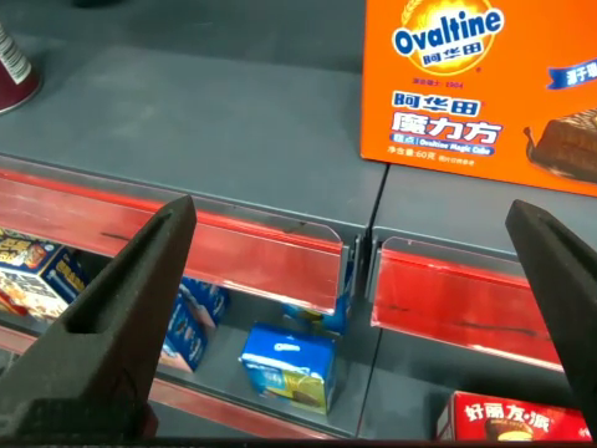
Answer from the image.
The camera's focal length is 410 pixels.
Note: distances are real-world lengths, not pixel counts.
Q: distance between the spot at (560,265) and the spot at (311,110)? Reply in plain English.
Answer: The spot at (311,110) lies at a distance from the spot at (560,265) of about 195 mm.
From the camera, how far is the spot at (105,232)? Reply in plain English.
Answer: The spot at (105,232) has a depth from the camera of 241 mm.
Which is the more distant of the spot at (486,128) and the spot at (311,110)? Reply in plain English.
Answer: When the spot at (486,128) and the spot at (311,110) are compared by camera distance, the farther is the spot at (311,110).
